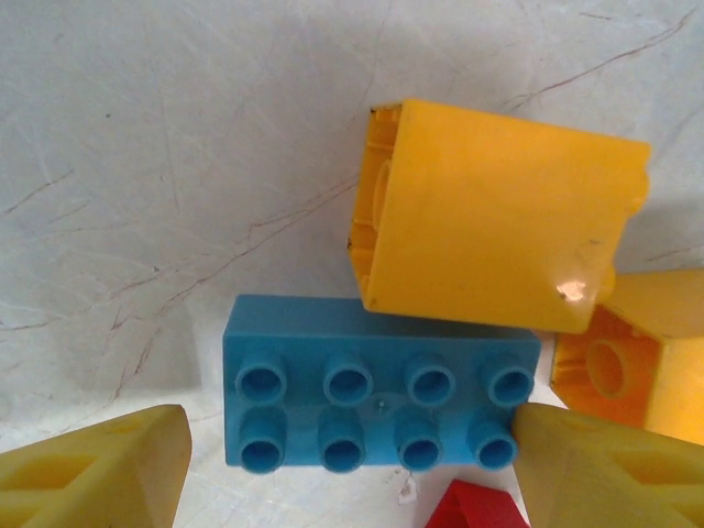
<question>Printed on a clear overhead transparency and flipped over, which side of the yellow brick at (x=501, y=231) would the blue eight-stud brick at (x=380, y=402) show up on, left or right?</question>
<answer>right</answer>
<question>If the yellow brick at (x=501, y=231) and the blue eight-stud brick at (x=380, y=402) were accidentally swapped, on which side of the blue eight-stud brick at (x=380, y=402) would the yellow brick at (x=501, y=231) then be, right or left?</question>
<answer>left</answer>
